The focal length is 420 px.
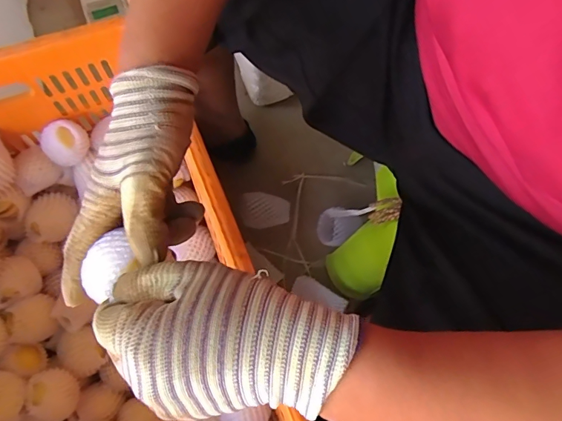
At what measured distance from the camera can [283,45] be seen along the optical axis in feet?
1.349

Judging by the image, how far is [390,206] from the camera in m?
0.518

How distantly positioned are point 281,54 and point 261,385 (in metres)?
0.320

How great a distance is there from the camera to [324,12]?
385mm

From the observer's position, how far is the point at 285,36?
0.403 metres

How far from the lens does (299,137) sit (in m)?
0.764

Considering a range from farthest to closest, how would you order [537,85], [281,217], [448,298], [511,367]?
[281,217] → [448,298] → [511,367] → [537,85]

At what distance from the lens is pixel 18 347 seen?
53.0cm

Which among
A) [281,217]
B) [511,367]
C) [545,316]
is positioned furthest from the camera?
[281,217]

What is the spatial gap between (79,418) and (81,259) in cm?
35.8

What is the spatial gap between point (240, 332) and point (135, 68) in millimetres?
174

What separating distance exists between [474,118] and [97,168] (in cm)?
24.2

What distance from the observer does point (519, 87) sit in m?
0.211

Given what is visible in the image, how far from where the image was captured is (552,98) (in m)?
0.201

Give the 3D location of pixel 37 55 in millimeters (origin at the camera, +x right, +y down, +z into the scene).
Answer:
(-263, -167, 446)

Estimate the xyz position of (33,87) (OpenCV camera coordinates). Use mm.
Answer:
(-292, -145, 486)

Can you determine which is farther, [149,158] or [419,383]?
[149,158]

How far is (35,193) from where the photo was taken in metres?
0.559

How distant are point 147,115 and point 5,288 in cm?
41.5

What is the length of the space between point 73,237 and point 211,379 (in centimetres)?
14.7

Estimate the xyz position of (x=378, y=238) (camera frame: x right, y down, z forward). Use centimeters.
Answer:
(12.9, 3.7, 56.4)

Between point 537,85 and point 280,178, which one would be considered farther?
point 280,178

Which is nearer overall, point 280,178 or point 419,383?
point 419,383
